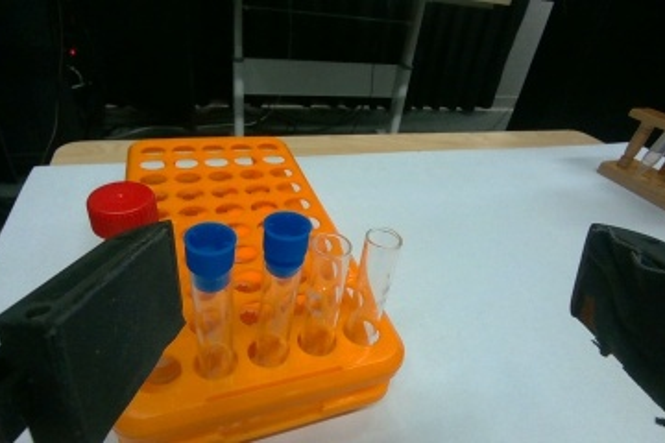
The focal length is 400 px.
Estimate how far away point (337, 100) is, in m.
2.296
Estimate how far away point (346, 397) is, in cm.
19.1
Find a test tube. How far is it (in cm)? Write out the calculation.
Pixel: (383, 244)
Edges: (357, 282), (386, 289)
Apparent span = √((386 − 357)² + (289 − 282)²) = 30 px
True span ≈ 1.3 cm
Depth = focal length × true span ÷ apparent span = 400 × 1.3 ÷ 30 = 17.3 cm
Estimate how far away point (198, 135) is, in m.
1.832
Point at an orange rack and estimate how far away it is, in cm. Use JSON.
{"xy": [228, 179], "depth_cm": 30.1}
